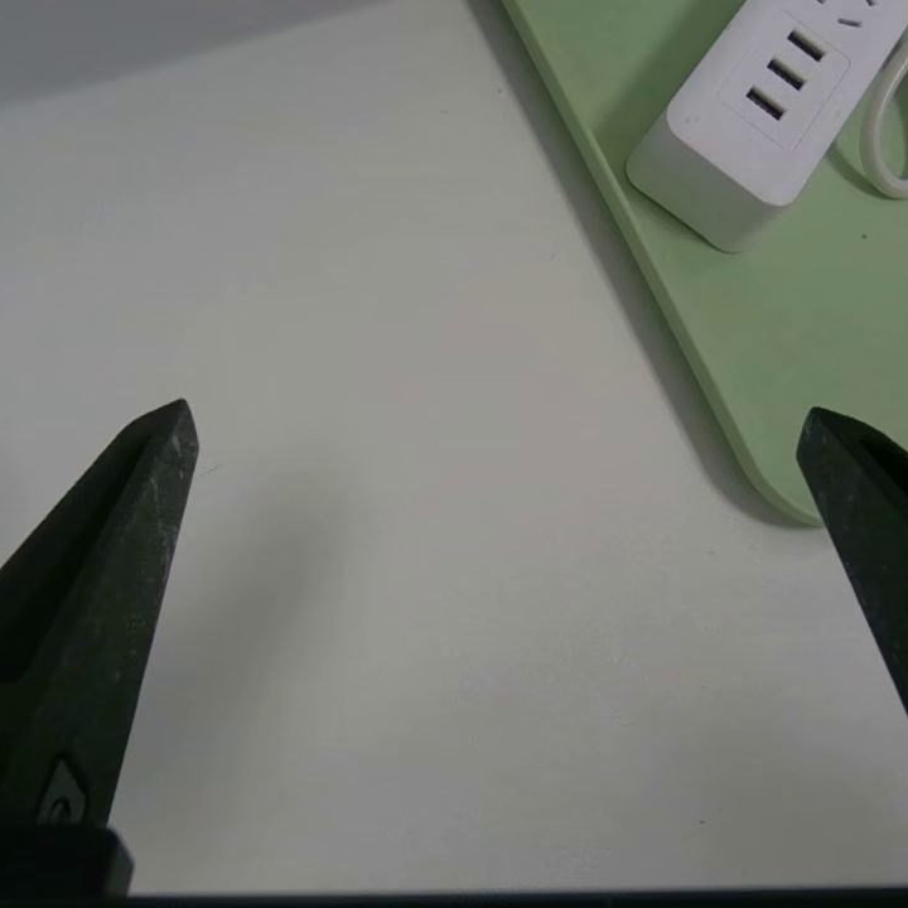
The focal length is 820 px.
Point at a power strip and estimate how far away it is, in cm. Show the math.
Position in the image: (738, 140)
Edges: (711, 45), (835, 136)
Span in pixels = sqrt((835 - 711)^2 + (136 - 45)^2) = 154 px
True span: about 4.8 cm
Distance from the camera = focal length * true span / span in pixels = 820 * 4.8 / 154 = 25.6 cm
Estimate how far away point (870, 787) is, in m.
0.240
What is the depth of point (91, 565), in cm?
8.7
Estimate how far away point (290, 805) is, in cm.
21.6
